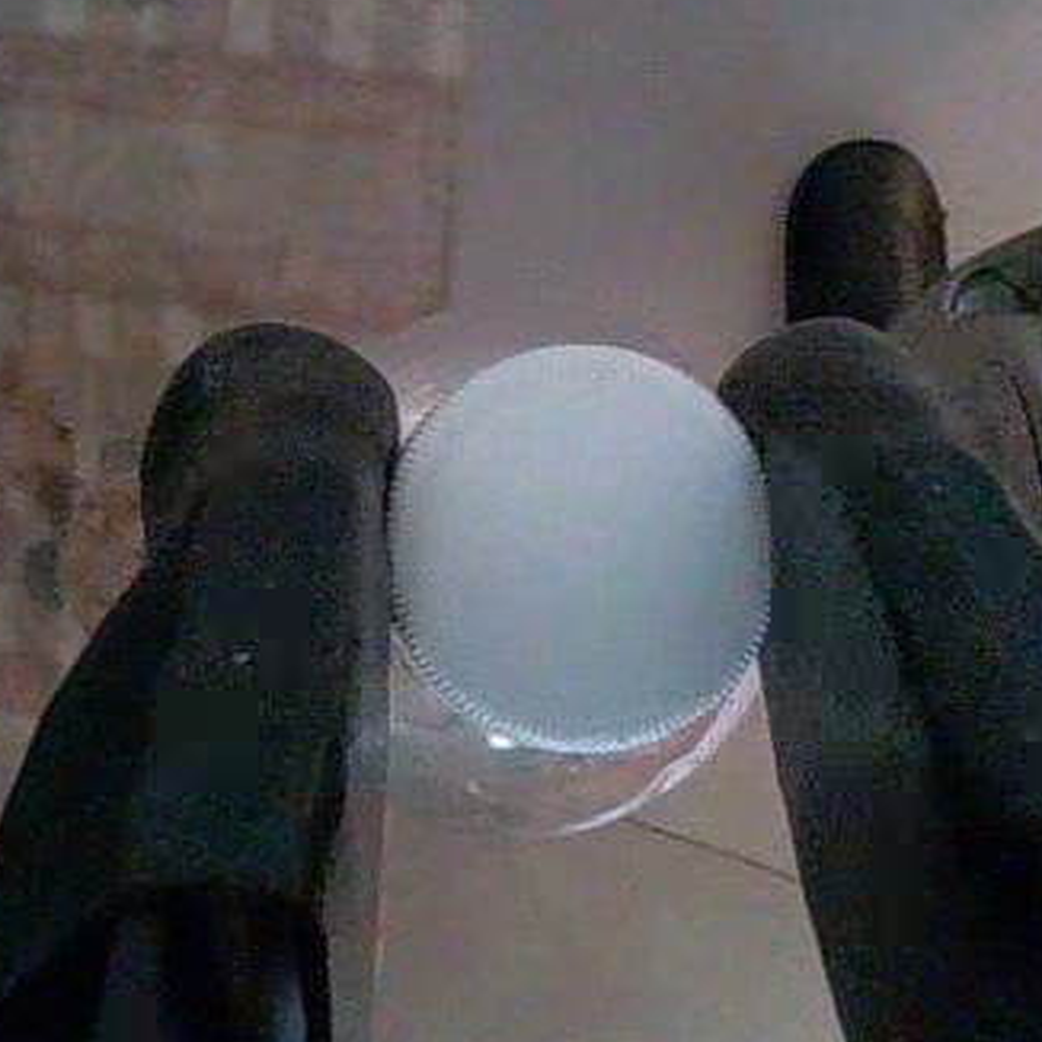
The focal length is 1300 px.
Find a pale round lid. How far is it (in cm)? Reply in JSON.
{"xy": [580, 509], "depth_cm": 9.0}
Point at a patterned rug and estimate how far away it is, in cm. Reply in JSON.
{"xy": [103, 46], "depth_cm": 67.7}
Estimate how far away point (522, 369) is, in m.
0.095
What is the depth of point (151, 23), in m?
0.670
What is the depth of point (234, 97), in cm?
66.8
